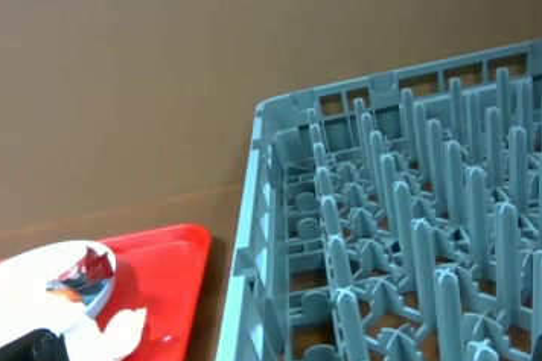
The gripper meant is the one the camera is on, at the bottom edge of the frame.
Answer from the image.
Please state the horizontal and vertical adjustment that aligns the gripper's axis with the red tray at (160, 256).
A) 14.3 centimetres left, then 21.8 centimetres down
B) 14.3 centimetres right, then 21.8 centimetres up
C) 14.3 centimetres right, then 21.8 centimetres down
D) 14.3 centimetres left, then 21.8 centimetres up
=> A)
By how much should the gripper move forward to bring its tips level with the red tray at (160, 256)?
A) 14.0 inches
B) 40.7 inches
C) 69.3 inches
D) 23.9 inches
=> A)
